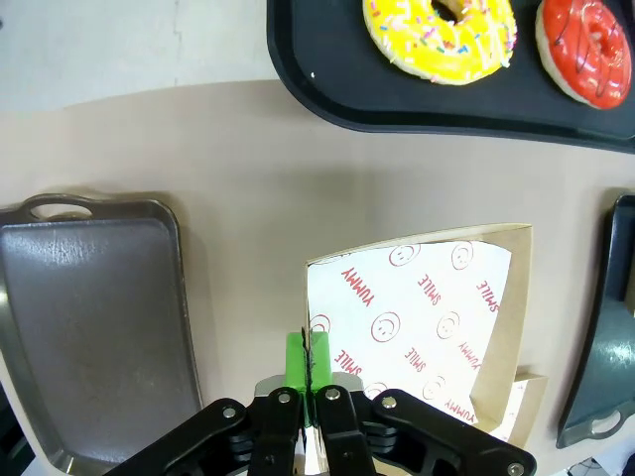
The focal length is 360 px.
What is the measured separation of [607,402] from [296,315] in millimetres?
546

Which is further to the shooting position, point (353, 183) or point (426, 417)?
point (353, 183)

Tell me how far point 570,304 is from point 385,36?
1.244 ft

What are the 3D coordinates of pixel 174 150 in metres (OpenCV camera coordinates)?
(-0.135, -0.087, 0.313)

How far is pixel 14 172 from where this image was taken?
303 millimetres

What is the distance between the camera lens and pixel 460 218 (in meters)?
0.341

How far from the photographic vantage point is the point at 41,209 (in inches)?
12.12

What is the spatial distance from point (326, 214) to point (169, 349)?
0.216 m

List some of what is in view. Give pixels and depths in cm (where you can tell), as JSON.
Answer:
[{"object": "box", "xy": [426, 317]}, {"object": "yellow donut", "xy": [442, 36], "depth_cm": 25.9}]

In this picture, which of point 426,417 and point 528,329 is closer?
point 426,417

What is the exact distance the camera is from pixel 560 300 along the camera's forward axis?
1.209 feet

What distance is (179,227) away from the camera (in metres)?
0.328

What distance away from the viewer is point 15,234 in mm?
313

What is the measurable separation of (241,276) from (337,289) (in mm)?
198

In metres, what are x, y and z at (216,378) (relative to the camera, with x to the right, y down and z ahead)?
(-0.108, 0.147, 0.360)

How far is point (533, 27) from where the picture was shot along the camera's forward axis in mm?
300

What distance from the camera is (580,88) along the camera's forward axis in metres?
0.273

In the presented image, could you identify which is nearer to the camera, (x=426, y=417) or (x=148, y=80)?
(x=426, y=417)
